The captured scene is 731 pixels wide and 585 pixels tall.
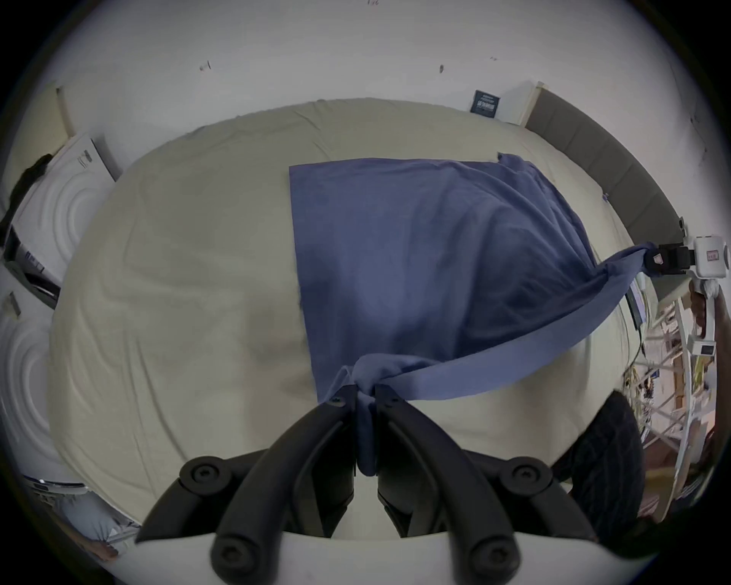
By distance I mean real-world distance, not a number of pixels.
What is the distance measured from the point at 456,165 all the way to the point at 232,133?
63.0 cm

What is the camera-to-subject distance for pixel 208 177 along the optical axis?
32.8 cm

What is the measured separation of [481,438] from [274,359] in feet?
0.767

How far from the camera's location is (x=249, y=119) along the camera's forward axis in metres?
0.506

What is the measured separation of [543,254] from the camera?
0.285 metres

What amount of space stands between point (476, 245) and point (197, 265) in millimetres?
388

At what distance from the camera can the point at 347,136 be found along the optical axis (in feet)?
1.350

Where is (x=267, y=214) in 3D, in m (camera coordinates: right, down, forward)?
(-0.141, -0.113, 0.278)

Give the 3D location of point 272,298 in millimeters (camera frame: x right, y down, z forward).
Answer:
(-102, 6, 222)

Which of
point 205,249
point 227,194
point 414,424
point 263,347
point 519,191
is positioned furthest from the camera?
point 519,191

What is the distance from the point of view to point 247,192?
30.1 centimetres

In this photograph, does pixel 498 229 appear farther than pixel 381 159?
No

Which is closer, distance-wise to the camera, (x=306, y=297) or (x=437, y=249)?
(x=306, y=297)

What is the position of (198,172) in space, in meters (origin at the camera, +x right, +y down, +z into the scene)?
(-0.375, -0.271, 0.340)

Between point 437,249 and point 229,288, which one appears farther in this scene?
point 437,249

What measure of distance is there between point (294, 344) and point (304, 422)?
0.142 metres

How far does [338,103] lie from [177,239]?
704mm

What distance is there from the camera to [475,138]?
500 mm

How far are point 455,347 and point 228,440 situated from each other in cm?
25.6

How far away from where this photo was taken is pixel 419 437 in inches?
2.44

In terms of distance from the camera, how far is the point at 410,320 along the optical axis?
0.735 feet

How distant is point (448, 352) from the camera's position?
0.209 meters

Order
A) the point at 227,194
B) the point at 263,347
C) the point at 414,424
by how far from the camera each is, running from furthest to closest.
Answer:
the point at 227,194 > the point at 263,347 > the point at 414,424
